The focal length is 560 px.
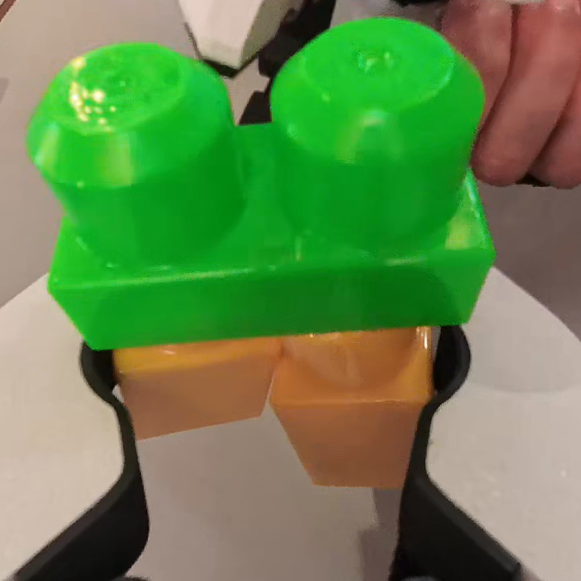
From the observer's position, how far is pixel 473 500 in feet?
0.23

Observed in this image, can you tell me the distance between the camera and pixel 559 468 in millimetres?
73

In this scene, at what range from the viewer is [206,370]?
0.324ft

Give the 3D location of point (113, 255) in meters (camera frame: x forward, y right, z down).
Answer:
(0.076, -0.025, -0.005)

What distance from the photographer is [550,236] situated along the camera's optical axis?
0.24m

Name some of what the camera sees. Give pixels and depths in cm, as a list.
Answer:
- green two-stud block [265,295]: 8.0 cm

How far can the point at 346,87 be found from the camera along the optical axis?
64 mm

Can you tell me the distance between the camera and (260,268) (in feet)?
0.25

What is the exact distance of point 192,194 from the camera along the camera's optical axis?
0.07m

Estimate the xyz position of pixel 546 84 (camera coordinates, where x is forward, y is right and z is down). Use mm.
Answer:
(155, 71, -57)

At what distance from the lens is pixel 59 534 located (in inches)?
2.53
